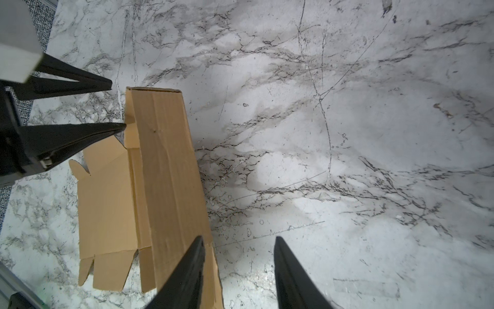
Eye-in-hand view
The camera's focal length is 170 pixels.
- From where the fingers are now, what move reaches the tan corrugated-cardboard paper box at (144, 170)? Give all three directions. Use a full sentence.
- For the jaws to reach the tan corrugated-cardboard paper box, they need to travel 8.4 cm left, 0.6 cm up and 6.4 cm forward.
